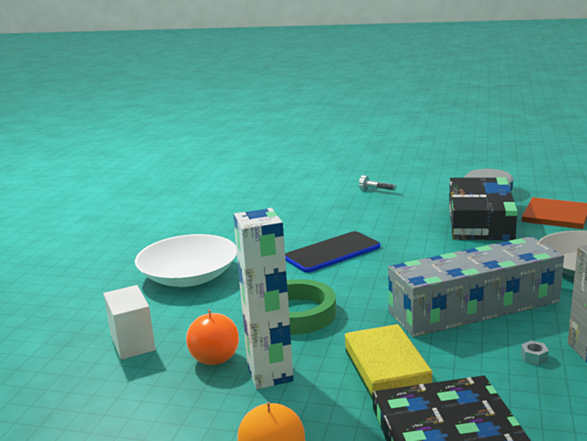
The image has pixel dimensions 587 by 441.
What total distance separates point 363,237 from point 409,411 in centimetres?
45.3

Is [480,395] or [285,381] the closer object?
[480,395]

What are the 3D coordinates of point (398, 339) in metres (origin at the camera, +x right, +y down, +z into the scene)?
(0.119, 0.134, 0.807)

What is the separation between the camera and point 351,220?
47.44 inches

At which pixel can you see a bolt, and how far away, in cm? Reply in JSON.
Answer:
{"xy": [379, 185], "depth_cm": 131.3}

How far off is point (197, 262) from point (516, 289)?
18.32 inches

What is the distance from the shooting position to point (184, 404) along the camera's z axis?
2.486 feet

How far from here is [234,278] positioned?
1027mm

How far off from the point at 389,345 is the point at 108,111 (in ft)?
4.979

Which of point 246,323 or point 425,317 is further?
point 425,317

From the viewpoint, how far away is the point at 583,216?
1.141m

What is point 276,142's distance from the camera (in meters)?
1.681

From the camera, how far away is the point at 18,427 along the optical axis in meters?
0.738

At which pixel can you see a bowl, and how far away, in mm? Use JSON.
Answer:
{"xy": [186, 259], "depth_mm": 1083}

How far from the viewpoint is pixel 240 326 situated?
90.1 cm

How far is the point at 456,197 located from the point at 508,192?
0.284 feet

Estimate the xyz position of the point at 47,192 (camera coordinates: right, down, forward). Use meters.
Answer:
(-0.495, -0.055, 1.432)

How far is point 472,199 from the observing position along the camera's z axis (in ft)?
3.698

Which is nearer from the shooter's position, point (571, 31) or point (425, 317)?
point (425, 317)
